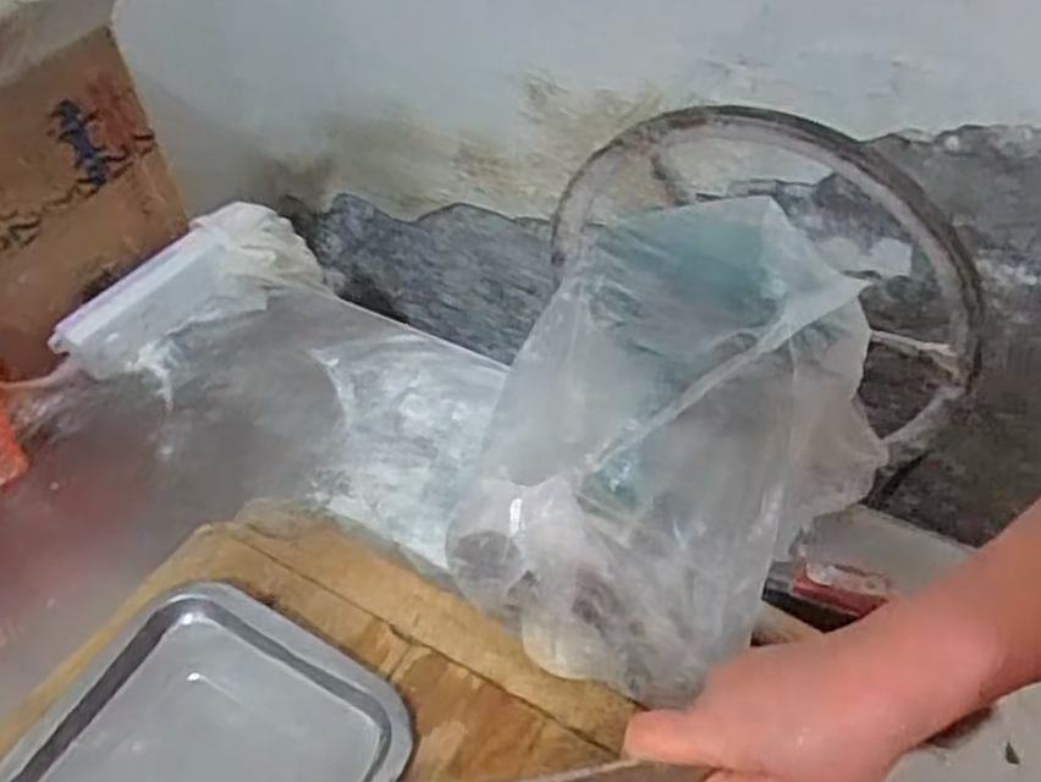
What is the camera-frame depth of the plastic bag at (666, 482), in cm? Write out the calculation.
Edge pixels: (837, 268), (527, 654)
Actual size across the view ≈ 29.2 cm
Size in the image = √((837 - 527)² + (654 - 268)²) = 495 px
Focal length ≈ 900 px
Distance from the camera = focal length × actual size / size in the image = 900 × 29.2 / 495 = 53.1 cm
